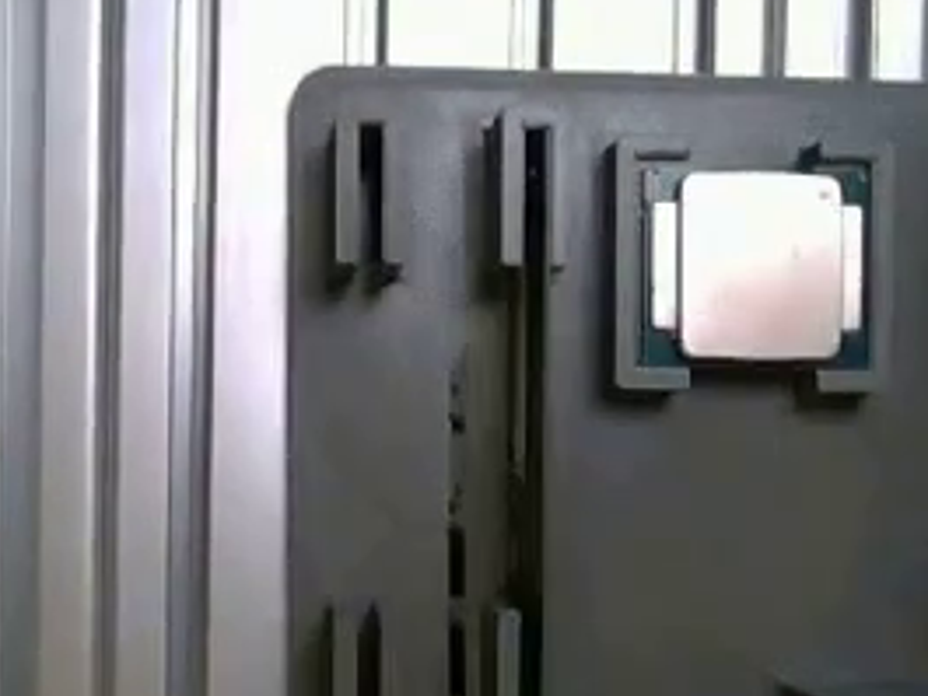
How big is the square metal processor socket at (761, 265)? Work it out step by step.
Physical size ≈ 4.2 cm
Edges: (761, 173), (761, 361)
Apparent size = 361 - 173 = 188 px
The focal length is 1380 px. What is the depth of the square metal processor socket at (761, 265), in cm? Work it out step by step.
Distance = focal length * physical size / apparent size = 1380 * 4.2 / 188 = 30.8 cm
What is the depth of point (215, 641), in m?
0.321
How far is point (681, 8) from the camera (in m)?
0.324
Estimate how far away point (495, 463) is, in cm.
31.6
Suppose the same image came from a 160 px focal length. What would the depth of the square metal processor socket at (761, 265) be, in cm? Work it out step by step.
Distance = focal length * physical size / apparent size = 160 * 4.2 / 188 = 3.6 cm
